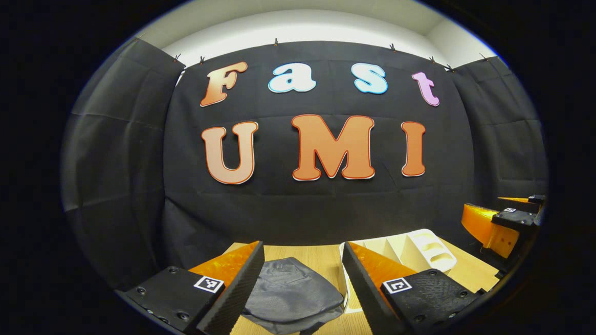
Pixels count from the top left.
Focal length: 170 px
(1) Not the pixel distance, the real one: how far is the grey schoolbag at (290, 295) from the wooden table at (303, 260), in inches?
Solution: about 10.3 in
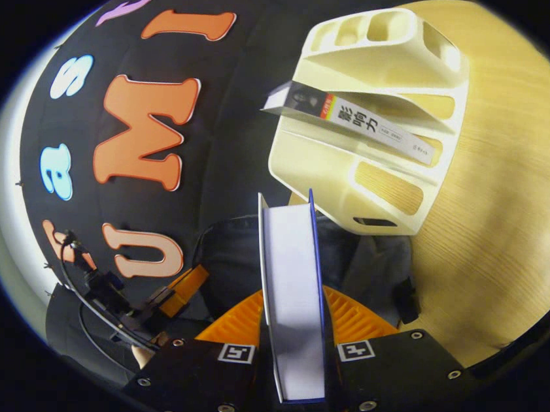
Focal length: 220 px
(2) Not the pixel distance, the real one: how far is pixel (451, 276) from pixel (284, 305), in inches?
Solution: about 9.6 in
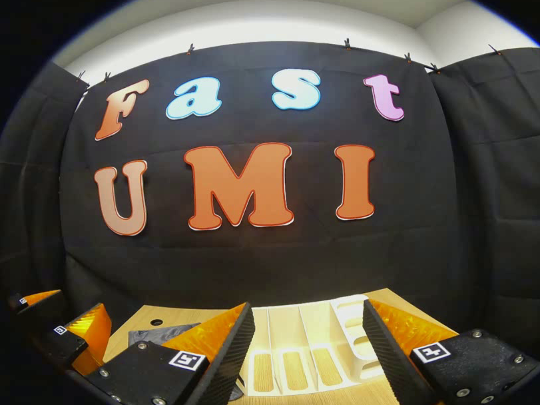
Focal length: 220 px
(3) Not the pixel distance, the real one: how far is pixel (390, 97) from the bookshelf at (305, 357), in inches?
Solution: about 44.8 in
